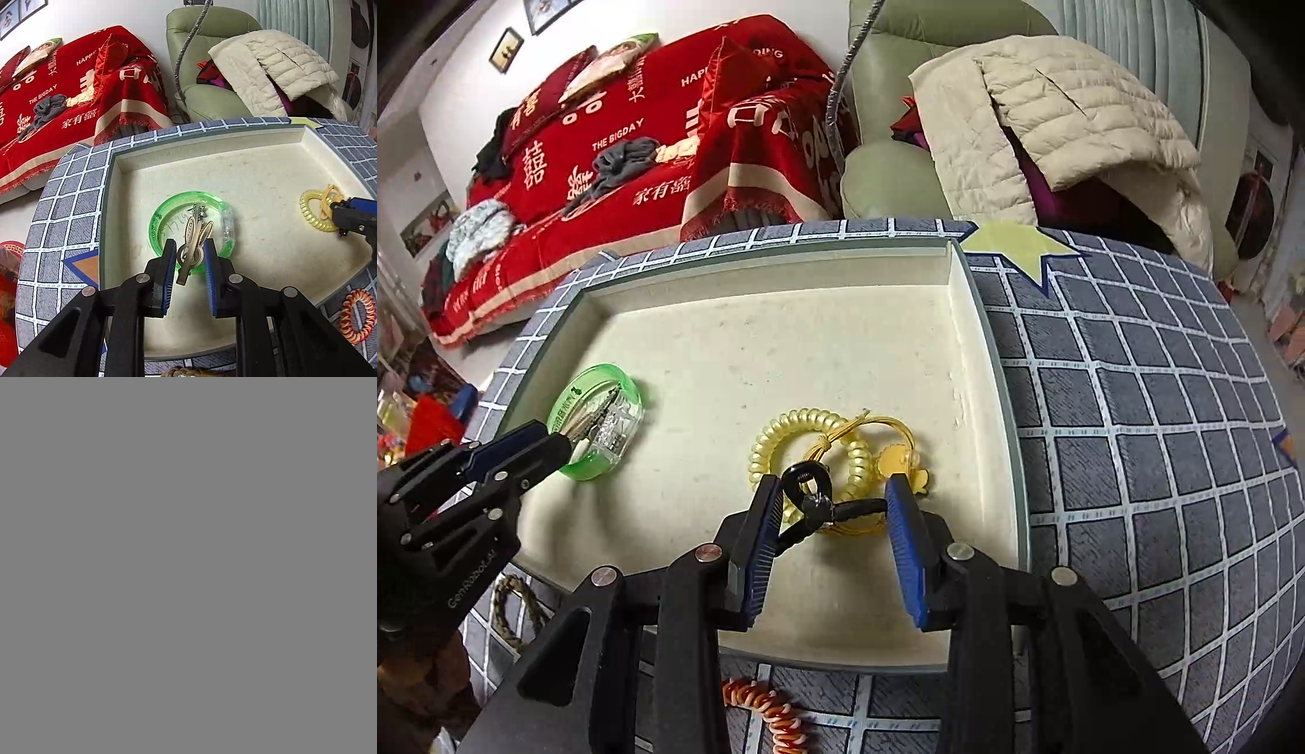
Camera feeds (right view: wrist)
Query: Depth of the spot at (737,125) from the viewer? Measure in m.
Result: 0.561 m.
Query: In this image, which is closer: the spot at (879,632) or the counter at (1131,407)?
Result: The spot at (879,632).
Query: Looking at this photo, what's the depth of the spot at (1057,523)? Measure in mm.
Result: 122 mm.
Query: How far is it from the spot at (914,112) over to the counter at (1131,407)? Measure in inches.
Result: 30.6 in.
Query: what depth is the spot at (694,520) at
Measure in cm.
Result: 14.6 cm.
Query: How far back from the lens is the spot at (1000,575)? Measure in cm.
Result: 6.3 cm.
